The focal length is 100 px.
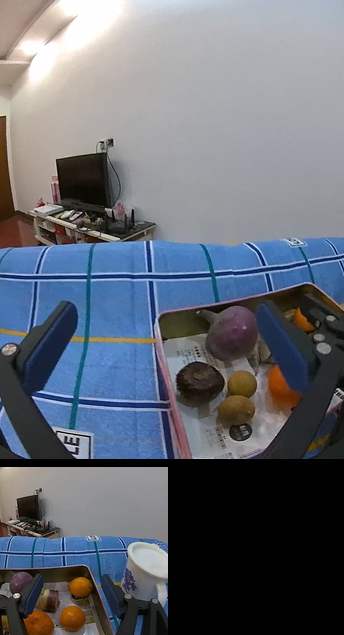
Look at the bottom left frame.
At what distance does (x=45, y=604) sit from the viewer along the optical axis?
0.13 metres

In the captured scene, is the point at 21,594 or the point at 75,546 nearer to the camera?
the point at 21,594

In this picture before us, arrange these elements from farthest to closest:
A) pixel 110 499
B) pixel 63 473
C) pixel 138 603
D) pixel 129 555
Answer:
1. pixel 63 473
2. pixel 110 499
3. pixel 129 555
4. pixel 138 603

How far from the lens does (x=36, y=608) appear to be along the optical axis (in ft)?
0.47

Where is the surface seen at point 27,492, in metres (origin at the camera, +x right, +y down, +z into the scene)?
(-1.117, -1.187, 1.570)

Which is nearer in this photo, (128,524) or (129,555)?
(129,555)

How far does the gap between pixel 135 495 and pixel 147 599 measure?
3.213 feet

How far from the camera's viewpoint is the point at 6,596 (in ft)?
0.48

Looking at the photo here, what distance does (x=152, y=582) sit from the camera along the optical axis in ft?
0.36

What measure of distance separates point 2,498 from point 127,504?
3.89 meters

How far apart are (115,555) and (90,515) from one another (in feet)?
3.30

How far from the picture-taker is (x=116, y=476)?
0.79 m

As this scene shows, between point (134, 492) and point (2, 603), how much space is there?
43.23 inches

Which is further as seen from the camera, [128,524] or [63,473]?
[63,473]

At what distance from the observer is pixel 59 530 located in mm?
1508

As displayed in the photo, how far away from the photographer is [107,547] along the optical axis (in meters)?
0.25

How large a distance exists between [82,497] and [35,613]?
1226 millimetres

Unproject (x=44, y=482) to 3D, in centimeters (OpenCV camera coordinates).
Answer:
(-58.5, -109.6, 125.0)

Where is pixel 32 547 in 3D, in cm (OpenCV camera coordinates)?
(-12.7, -0.9, 22.6)

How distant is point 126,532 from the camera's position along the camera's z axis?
1005 millimetres

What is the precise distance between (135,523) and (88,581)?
0.96 m

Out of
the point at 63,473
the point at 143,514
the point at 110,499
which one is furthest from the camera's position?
the point at 63,473

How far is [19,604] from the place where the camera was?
5.9cm
